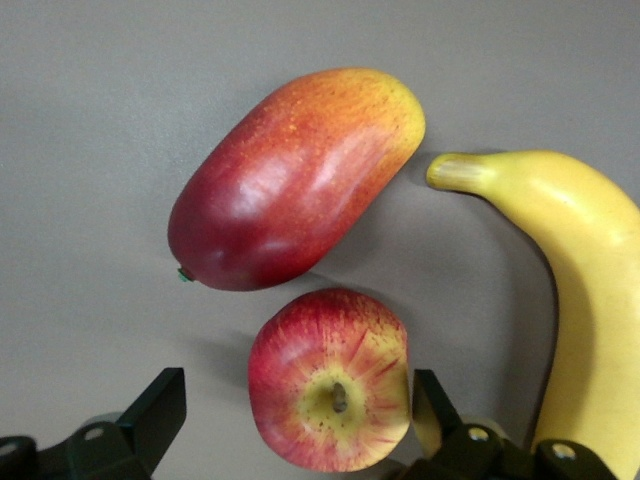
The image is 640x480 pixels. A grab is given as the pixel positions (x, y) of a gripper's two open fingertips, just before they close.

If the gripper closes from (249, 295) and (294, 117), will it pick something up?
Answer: No

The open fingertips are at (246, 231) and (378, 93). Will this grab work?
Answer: No

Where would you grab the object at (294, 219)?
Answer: [[219, 123], [363, 249]]

